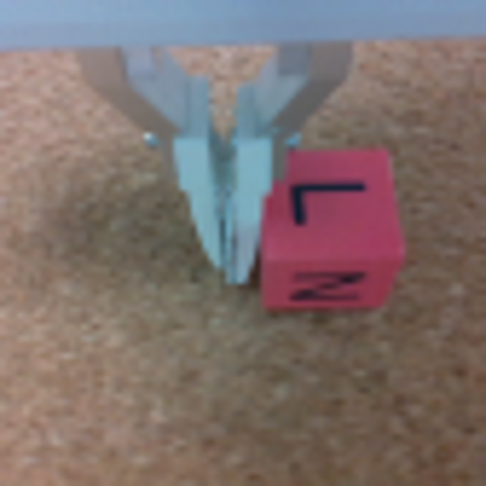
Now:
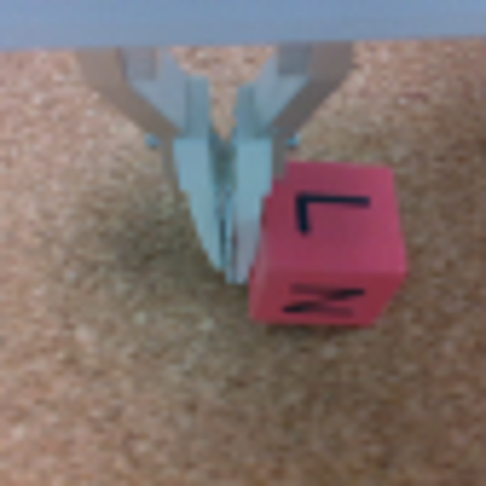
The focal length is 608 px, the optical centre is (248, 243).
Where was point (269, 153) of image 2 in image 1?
moved
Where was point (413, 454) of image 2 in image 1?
out of view
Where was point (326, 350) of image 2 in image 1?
moved
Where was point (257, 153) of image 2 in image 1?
moved
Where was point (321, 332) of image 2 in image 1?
moved
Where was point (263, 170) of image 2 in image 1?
moved
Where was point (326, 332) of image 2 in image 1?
moved
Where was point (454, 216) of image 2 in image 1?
out of view
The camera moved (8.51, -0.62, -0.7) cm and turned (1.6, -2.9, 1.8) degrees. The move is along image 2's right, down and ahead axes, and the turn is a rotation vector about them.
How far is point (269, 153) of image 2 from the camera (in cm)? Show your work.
Match in image 1: it moved, so can't triangulate
Depth by eye ≈ 20.6 cm
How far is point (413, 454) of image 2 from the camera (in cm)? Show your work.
Match in image 1: out of view, so can't triangulate
Depth by eye ≈ 16.2 cm
